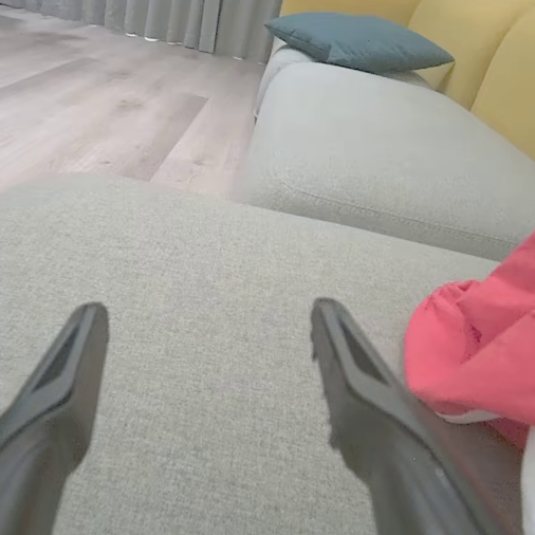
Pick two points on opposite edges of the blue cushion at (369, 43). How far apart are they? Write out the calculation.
True size ≈ 64.0 cm
Opposite edges: (268, 22), (450, 61)
Apparent size = √((450 − 268)² + (61 − 22)²) = 186 px
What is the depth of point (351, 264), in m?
0.42
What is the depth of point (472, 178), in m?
0.75
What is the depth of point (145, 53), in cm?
311.3
